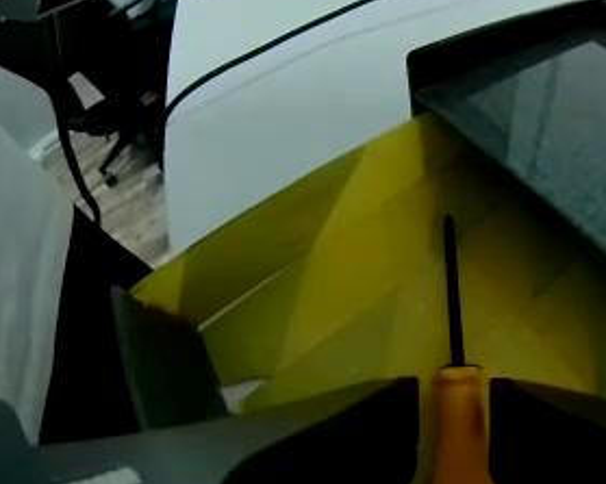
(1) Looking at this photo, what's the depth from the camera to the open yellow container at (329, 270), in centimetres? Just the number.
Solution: 16.8
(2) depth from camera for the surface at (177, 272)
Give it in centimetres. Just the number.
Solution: 15.1
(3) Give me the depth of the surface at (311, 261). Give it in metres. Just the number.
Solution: 0.174
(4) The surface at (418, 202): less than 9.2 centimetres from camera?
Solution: no
